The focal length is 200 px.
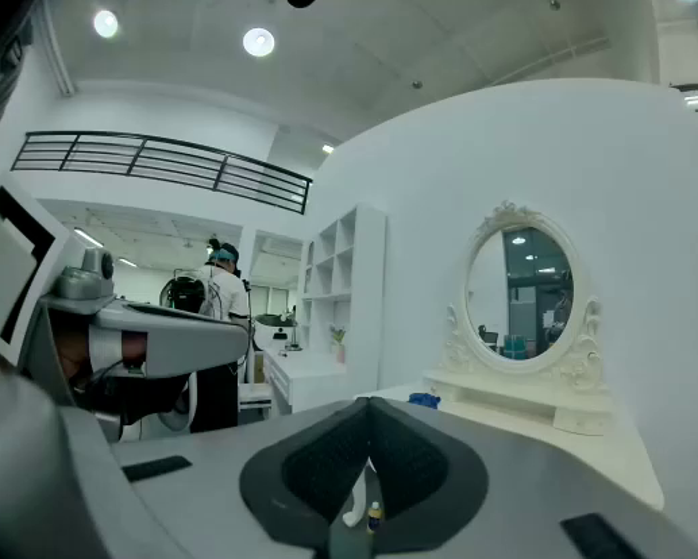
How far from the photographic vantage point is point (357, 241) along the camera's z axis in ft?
4.475

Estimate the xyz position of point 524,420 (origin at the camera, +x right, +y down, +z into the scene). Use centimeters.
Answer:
(56.9, 45.6, 43.1)

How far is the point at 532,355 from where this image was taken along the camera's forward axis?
57.0cm

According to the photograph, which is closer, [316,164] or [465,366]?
[465,366]

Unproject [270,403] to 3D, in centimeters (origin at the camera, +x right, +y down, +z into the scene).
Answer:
(-71.3, 107.0, 156.9)

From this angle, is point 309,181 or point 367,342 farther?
point 309,181

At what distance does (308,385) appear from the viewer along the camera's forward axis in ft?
3.425

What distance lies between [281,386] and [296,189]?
3.563 m

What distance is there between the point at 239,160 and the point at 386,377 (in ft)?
13.537

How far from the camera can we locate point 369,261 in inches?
54.03

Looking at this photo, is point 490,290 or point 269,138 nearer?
point 490,290

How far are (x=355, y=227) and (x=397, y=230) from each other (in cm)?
29.5

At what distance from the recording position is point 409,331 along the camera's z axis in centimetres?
115.1

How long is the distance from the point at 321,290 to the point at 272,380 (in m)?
0.873

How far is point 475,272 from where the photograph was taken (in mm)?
857

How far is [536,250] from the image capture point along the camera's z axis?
2.068 feet

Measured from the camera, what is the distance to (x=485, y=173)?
85.1 cm
